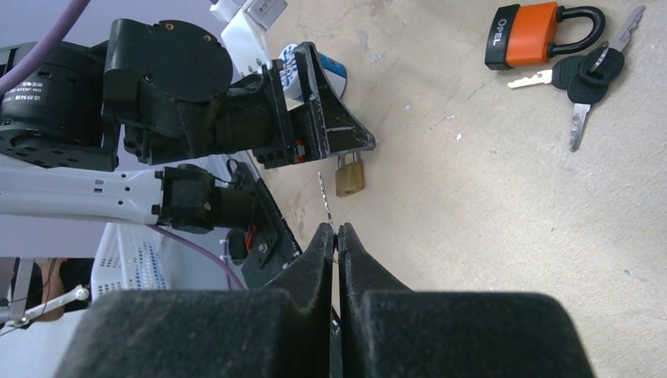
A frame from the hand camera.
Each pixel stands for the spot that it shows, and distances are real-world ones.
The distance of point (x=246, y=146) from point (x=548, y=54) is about 24.7 centimeters.
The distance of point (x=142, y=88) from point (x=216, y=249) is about 47.7 centimeters.
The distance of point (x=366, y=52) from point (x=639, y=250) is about 32.6 centimeters.
